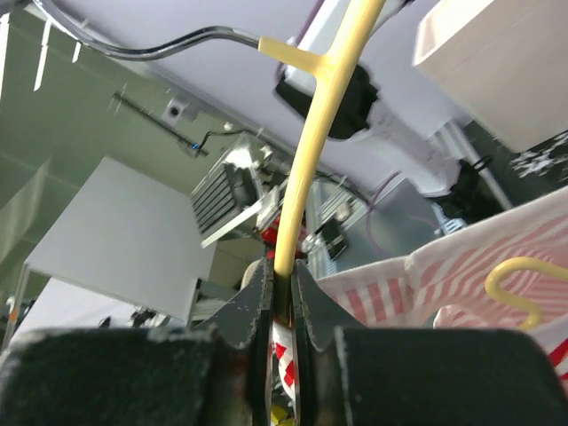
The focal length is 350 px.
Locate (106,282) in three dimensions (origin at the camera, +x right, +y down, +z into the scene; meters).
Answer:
(-1.321, 0.480, 2.511)

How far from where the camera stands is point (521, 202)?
60.1cm

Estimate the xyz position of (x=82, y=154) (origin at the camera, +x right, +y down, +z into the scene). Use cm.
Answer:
(-182.8, -55.1, 306.3)

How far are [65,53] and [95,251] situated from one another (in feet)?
4.860

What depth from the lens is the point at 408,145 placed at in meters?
0.508

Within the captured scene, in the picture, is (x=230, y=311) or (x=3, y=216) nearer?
(x=230, y=311)

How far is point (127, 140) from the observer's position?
2.966m

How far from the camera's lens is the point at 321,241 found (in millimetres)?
1167

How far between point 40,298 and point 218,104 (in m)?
3.148

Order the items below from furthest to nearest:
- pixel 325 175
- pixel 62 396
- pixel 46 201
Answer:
pixel 46 201 > pixel 325 175 > pixel 62 396

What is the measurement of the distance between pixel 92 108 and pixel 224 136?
238.2cm

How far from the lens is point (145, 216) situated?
2920 mm

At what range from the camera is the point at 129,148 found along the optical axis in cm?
300.7

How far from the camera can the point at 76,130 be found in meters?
2.920

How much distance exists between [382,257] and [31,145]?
11.119 ft

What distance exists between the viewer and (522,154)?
0.641 m

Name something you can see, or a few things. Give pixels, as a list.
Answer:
- silver hook (161, 51)

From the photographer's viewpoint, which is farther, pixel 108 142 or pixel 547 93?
pixel 108 142
